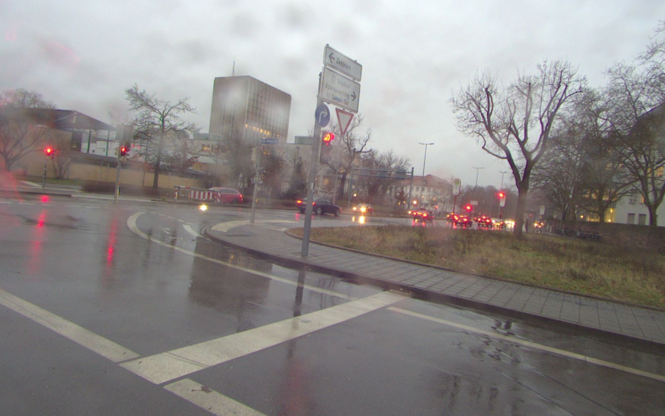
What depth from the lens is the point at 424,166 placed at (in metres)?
73.2

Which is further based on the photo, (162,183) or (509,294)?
(162,183)

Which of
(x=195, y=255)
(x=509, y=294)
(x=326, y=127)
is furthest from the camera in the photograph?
(x=326, y=127)

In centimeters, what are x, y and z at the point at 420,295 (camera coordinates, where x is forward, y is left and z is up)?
(855, -174, -167)

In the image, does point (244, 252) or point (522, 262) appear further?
point (522, 262)

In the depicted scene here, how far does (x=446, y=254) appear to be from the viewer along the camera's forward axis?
13.1 metres

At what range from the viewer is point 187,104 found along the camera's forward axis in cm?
5522

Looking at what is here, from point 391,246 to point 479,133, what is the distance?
17368 millimetres

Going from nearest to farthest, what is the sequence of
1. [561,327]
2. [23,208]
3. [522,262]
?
[561,327] < [522,262] < [23,208]

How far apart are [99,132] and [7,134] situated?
141 feet

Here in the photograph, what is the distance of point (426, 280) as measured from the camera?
31.1 feet

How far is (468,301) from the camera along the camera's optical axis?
811 centimetres

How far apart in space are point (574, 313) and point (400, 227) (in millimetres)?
12961

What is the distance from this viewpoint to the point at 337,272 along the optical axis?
960 centimetres

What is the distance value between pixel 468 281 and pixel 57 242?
910 centimetres

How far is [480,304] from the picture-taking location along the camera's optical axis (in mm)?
8041

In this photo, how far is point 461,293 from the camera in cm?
857

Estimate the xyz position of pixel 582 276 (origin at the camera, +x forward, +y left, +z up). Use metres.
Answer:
(11.25, -6.50, -1.72)

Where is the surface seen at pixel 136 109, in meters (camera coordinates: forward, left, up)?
(51.28, 23.78, 11.52)

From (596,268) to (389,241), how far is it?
601 centimetres

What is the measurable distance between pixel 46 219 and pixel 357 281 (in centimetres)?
913

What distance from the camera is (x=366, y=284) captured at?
8.95m

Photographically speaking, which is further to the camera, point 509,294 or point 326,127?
point 326,127
